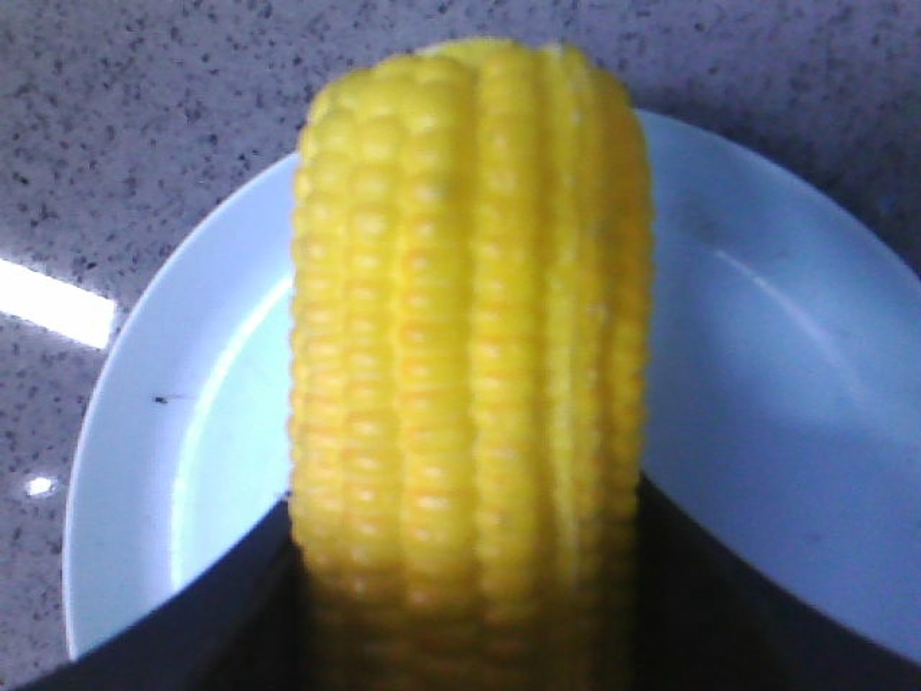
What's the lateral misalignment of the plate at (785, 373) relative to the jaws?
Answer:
Right by 2.3 in
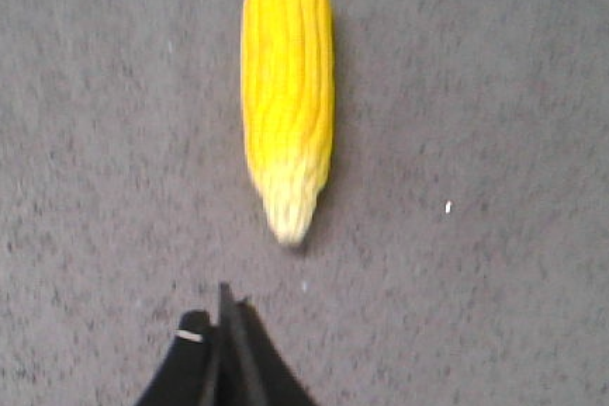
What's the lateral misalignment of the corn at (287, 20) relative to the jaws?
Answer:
Right by 1.5 in
